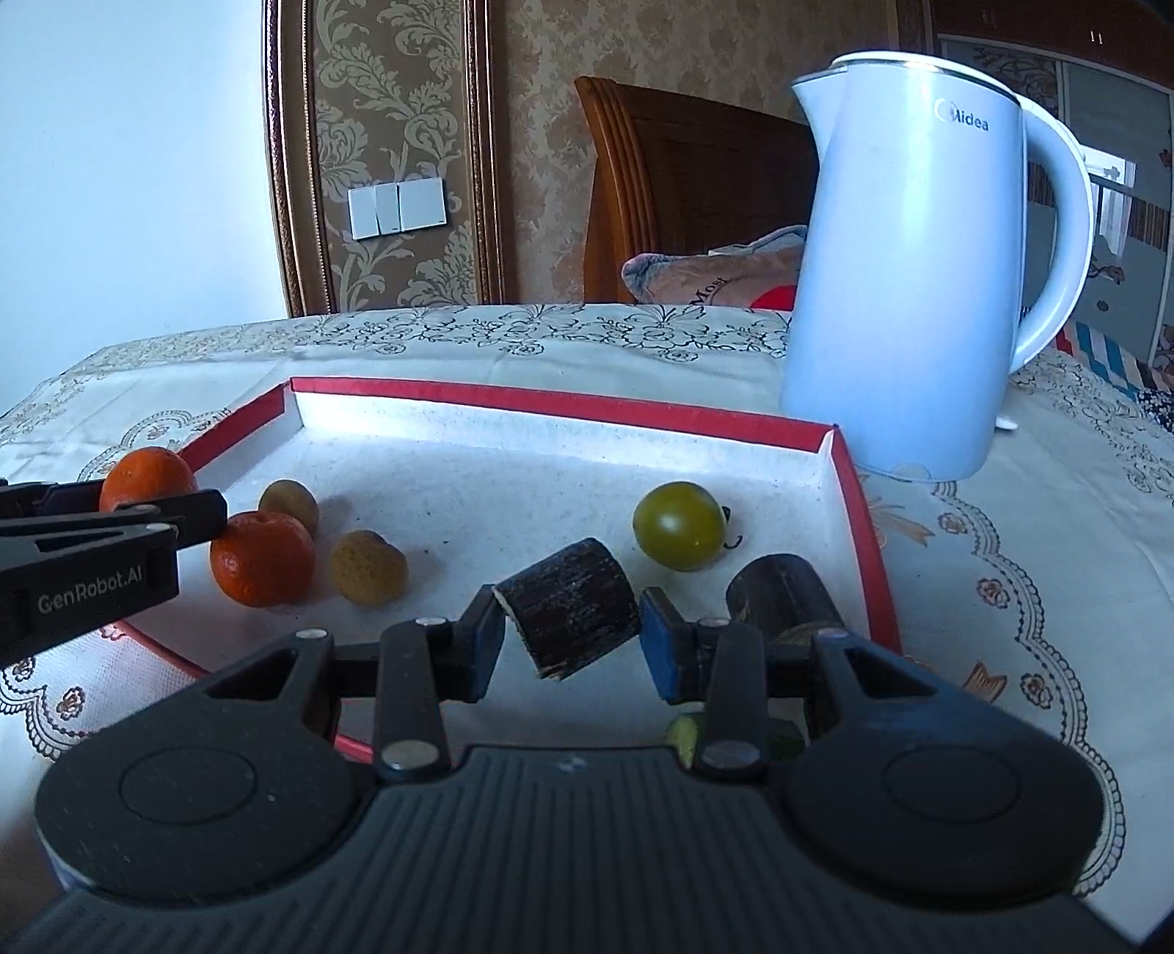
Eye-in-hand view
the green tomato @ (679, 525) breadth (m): 0.04
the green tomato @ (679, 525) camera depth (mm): 196
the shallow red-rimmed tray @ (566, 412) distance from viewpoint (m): 0.28
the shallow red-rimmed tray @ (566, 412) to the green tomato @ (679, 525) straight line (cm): 10
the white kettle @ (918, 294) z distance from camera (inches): 9
